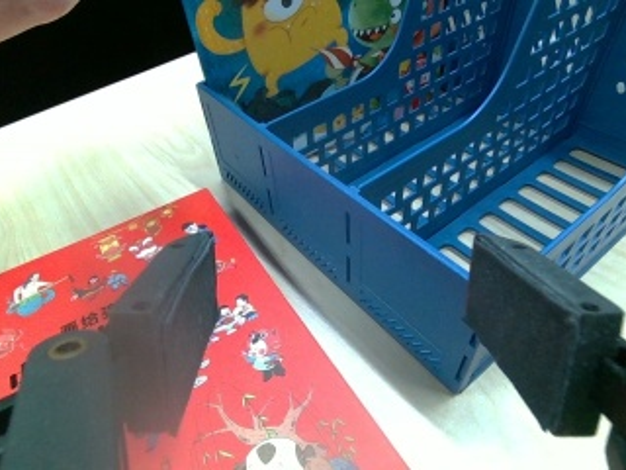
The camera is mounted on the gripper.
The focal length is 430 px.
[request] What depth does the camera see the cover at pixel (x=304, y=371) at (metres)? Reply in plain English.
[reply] The camera is separated from the cover at pixel (x=304, y=371) by 0.215 metres.
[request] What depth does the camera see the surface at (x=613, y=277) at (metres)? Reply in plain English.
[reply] The camera is separated from the surface at (x=613, y=277) by 0.275 metres.
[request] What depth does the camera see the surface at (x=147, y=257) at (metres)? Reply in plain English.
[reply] The camera is separated from the surface at (x=147, y=257) by 0.283 metres.
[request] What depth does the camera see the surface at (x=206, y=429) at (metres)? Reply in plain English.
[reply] The camera is separated from the surface at (x=206, y=429) by 0.199 metres.
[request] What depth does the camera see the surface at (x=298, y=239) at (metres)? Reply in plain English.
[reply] The camera is separated from the surface at (x=298, y=239) by 0.297 metres.
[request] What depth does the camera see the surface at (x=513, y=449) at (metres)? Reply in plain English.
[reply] The camera is separated from the surface at (x=513, y=449) by 0.209 metres.
